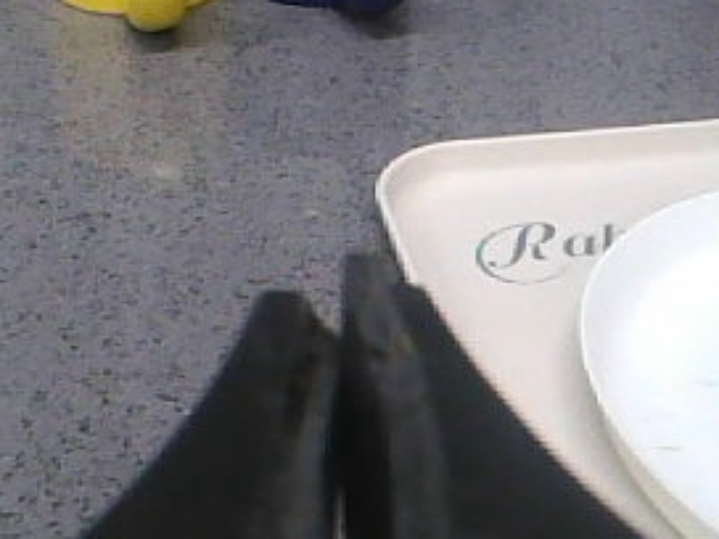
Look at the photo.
Depth reading at the tray at (426, 215), in inches? Leave out the unit.
17.5
Find the distance between the spot at pixel (323, 191) and the camera. [inches] Leave out the unit.
18.0
Find the distance between the spot at pixel (360, 157) and the camera. [inches] Leave out the unit.
18.8
At what distance from the camera does the spot at pixel (318, 495) appear, in inches? Leave out the unit.
3.8
What's the depth to the spot at pixel (405, 54), in inches? Leave out the unit.
21.6
